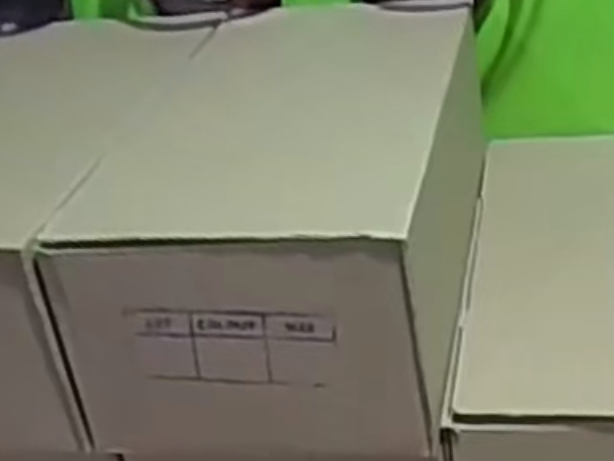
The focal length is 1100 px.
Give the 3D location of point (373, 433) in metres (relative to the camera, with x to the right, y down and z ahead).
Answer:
(0.026, 0.078, 0.421)

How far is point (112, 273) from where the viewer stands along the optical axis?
0.409 m

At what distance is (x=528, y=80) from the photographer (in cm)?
64.4

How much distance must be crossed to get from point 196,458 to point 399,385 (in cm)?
10.7

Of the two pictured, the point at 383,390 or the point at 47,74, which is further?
the point at 47,74

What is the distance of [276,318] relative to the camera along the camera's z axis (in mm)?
404

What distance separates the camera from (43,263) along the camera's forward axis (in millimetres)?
416

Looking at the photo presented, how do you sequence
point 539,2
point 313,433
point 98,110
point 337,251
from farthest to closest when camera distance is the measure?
point 539,2 > point 98,110 > point 313,433 > point 337,251

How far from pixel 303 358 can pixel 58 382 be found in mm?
102

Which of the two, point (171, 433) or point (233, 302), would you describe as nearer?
point (233, 302)

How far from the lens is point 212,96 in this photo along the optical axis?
22.07 inches

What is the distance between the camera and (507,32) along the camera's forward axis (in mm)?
631

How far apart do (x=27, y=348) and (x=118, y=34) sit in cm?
22.5

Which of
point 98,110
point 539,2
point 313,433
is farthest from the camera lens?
point 539,2

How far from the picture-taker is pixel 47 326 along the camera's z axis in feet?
1.404

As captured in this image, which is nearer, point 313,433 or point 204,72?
point 313,433

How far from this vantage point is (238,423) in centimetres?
44.2

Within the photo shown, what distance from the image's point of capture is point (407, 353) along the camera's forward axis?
1.307 ft

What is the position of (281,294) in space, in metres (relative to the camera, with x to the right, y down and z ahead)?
(-0.009, 0.023, 0.396)

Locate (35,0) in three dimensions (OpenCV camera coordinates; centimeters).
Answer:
(-16.0, -13.7, 67.0)

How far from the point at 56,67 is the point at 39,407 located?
19.4cm

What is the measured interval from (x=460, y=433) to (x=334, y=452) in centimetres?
5.1

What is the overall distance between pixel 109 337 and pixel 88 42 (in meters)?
0.224
